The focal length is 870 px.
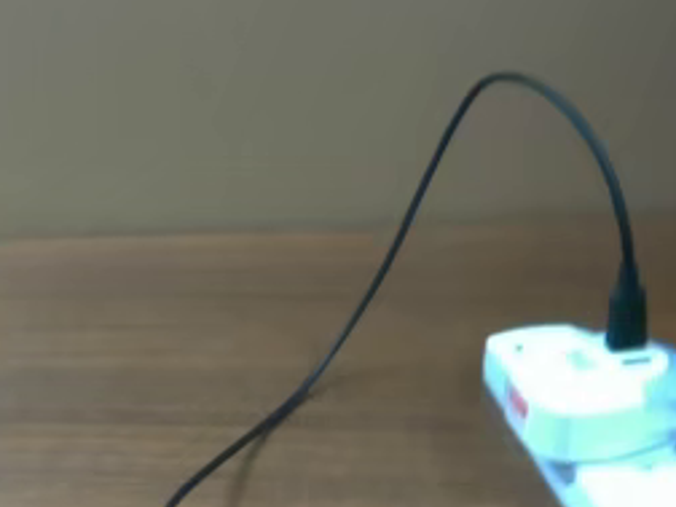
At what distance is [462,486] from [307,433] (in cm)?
7.7

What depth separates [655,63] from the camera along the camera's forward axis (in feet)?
1.995

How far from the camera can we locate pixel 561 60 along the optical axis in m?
0.605

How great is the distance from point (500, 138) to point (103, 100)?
27.6cm

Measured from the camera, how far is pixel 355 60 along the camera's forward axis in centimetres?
59.9

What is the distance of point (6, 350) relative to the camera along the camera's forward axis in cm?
49.9

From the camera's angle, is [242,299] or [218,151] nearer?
[242,299]

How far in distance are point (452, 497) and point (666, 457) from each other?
0.278 feet

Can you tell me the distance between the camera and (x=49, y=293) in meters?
0.563

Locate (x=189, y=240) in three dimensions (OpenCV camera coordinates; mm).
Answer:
(-110, -10, 632)

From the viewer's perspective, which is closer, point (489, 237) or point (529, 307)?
point (529, 307)

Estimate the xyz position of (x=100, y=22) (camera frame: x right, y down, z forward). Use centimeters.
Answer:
(-16.2, -15.8, 58.0)

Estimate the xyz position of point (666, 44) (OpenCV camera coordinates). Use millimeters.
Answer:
(203, -132, 603)

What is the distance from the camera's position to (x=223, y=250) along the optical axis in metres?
0.616

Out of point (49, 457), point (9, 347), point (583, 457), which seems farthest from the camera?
point (9, 347)

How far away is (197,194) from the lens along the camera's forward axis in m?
0.638

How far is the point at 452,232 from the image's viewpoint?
2.068 ft

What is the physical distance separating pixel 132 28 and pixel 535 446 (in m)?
0.384

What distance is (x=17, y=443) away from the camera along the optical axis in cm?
41.8

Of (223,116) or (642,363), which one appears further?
(223,116)

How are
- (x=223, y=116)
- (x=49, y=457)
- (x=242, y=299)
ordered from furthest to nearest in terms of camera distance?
1. (x=223, y=116)
2. (x=242, y=299)
3. (x=49, y=457)

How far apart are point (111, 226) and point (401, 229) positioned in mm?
215

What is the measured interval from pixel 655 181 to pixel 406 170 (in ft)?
0.548
